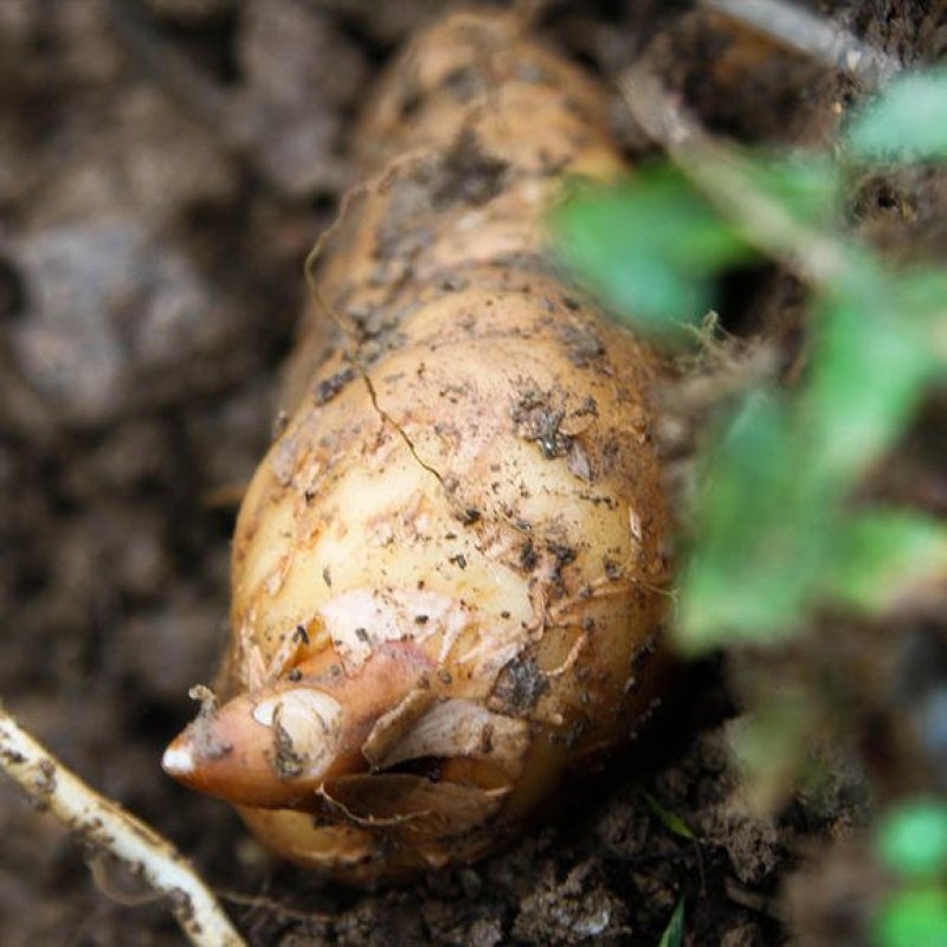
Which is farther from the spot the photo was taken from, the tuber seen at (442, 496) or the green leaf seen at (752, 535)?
the tuber
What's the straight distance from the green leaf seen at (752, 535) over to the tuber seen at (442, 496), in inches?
3.4 in
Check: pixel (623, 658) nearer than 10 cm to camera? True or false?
false
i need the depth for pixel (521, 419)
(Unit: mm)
276 mm
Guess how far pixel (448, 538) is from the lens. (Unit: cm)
26.8 cm
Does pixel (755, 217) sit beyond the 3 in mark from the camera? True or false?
true
